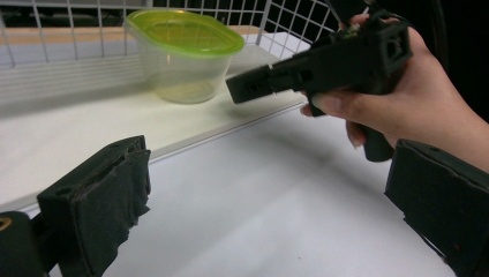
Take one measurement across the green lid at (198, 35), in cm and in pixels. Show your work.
True span ≈ 11.0 cm
Endpoints: (124, 22), (244, 43)
Apparent span = √((244 - 124)² + (43 - 22)²) = 122 px
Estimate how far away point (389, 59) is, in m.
0.157
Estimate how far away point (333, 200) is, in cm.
22.5
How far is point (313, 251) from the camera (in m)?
0.181
